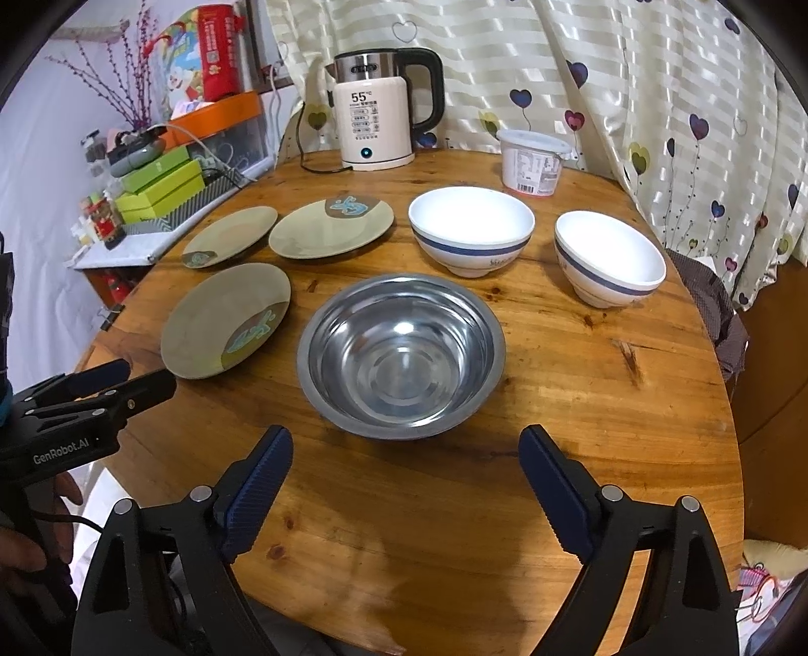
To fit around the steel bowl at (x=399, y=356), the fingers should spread 12.8 centimetres.
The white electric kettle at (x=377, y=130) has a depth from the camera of 44.9 centimetres.
